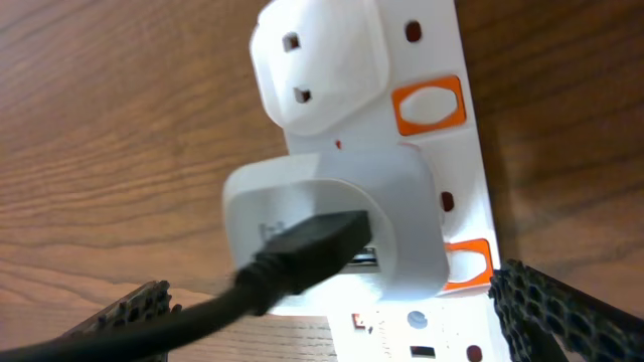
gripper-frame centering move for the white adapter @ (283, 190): Left: 1.0 cm, then up: 3.1 cm.
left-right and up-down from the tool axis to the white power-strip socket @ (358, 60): Right: 1.3 cm, then up: 6.2 cm.
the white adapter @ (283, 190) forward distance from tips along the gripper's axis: 0.9 cm.
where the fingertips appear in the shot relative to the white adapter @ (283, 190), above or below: Below.
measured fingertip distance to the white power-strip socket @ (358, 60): 7.4 cm.
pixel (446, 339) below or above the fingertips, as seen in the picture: Below.
